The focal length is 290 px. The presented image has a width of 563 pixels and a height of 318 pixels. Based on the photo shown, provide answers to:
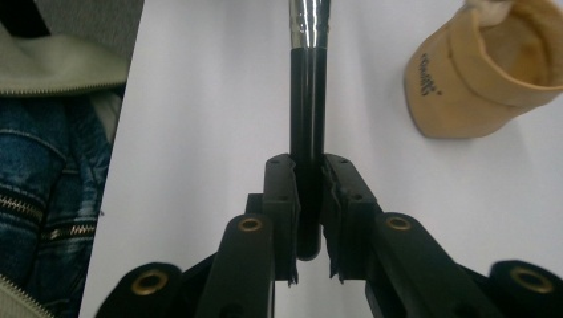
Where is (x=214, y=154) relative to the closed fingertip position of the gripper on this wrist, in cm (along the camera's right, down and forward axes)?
(-5.5, -1.0, 8.8)

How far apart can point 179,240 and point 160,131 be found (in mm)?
77

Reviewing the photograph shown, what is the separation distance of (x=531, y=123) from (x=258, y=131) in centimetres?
23.0

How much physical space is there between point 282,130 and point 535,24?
6.97 inches

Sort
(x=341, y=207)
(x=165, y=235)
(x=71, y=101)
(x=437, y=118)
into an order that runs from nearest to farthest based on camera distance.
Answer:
(x=341, y=207) < (x=165, y=235) < (x=437, y=118) < (x=71, y=101)

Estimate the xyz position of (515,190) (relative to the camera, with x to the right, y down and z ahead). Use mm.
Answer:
(179, 24, 218)

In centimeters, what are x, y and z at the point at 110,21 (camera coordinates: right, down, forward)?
(-60.4, -48.8, 101.8)

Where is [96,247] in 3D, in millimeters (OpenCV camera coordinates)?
(-110, 53, 171)

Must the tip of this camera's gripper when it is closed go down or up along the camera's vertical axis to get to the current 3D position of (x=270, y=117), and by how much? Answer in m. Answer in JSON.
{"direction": "up", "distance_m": 0.038}

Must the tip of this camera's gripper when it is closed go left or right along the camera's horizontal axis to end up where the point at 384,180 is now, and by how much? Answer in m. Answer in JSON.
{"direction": "right", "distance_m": 0.066}

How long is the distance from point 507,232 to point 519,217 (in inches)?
0.65

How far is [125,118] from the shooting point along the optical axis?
0.663ft

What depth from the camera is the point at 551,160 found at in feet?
0.755

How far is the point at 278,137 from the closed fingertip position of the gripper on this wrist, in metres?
0.101

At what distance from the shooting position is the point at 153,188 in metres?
0.187

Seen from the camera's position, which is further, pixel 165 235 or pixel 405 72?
pixel 405 72

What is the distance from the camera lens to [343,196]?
7.6 centimetres

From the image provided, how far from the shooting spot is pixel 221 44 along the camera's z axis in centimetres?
23.4

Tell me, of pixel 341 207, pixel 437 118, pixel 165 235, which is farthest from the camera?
pixel 437 118

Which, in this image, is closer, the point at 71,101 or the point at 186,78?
the point at 186,78

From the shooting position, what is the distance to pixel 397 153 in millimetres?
217

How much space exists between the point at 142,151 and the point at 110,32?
1.044 metres

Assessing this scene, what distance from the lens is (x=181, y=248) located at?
0.177 m

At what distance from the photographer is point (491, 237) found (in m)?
0.202

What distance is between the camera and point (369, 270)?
7.3cm

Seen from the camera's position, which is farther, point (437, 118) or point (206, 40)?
point (206, 40)

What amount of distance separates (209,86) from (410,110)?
0.513ft
